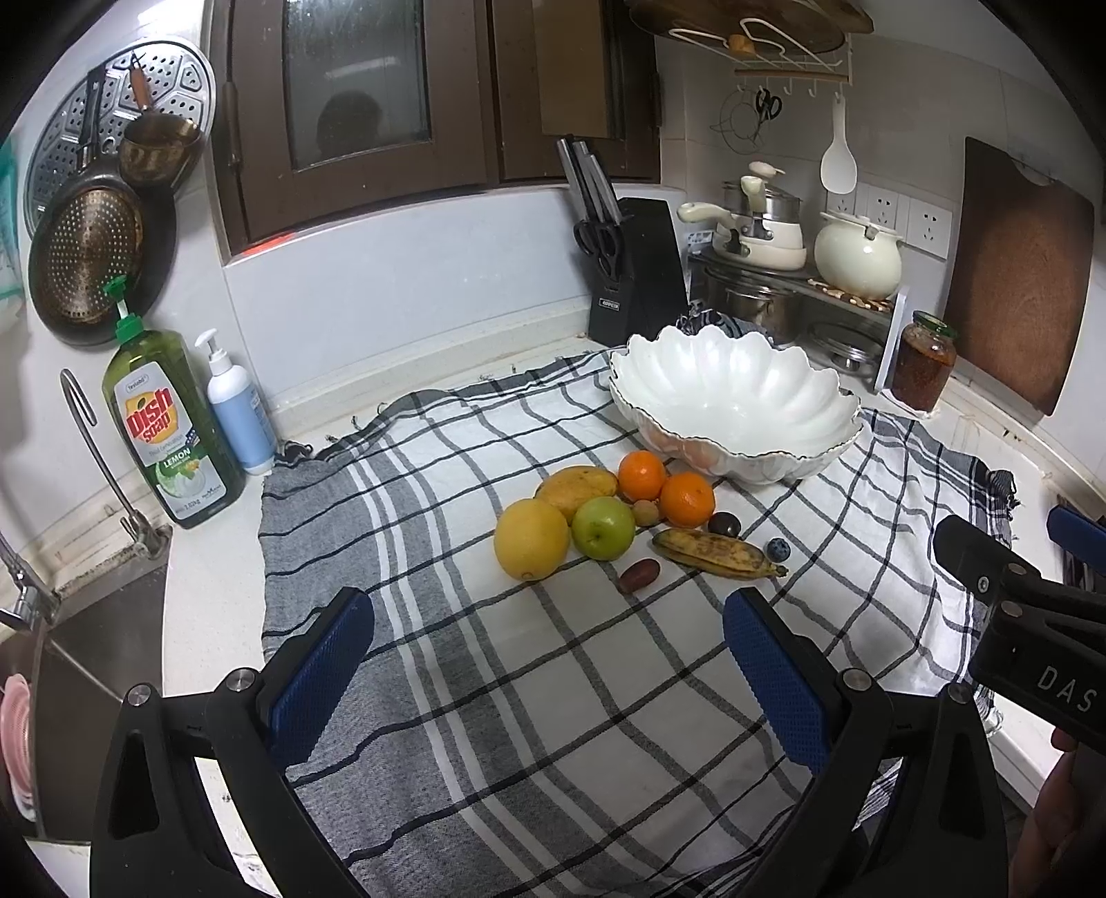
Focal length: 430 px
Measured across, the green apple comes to 2 inches.
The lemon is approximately 2 inches in width.
